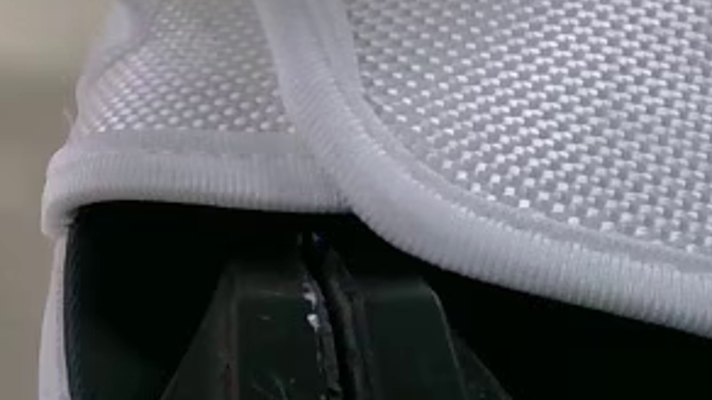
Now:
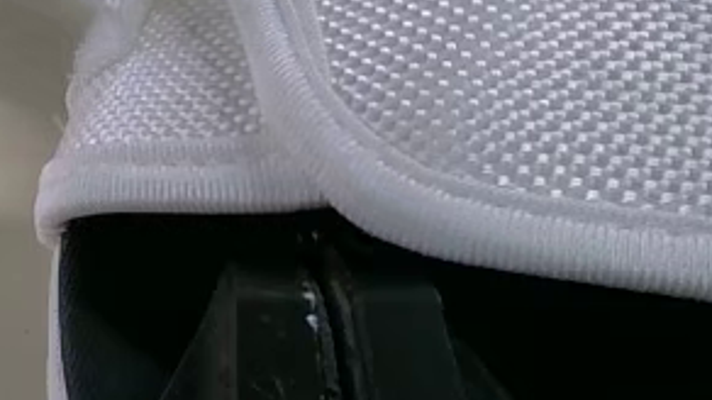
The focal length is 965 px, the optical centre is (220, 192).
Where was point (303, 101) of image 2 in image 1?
[332, 115]
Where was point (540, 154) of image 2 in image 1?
[560, 183]
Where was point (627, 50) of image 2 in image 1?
[646, 95]
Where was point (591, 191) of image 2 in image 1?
[606, 222]
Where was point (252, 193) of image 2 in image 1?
[270, 202]
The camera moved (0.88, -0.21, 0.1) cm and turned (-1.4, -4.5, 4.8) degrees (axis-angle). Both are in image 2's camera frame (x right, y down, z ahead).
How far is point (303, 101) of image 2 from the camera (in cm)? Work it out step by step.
Same point in image 1: (332, 115)
Lens distortion: small
Corrected for the turn = (332, 115) rotated by (1.4, 4.5, -4.8) degrees = (402, 78)
Parallax in x = 402 - 303 = 99 px
Pixels from centre = 402 - 220 = 182 px
Depth = (focal length * move right - pixels from centre * move ahead) / parallax = (965 * 0.88 - 182 * 0.1) / 99 = (849.2 - 18.2) / 99 = 831 / 99 = 8.4 cm
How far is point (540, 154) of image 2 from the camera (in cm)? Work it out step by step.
Same point in image 1: (560, 183)
Lens distortion: small
Corrected for the turn = (560, 183) rotated by (1.4, 4.5, -4.8) degrees = (645, 126)
Parallax in x = 645 - 540 = 105 px
Pixels from centre = 645 - 220 = 425 px
Depth = (focal length * move right - pixels from centre * move ahead) / parallax = (965 * 0.88 - 425 * 0.1) / 105 = (849.2 - 42.5) / 105 = 806.7 / 105 = 7.7 cm
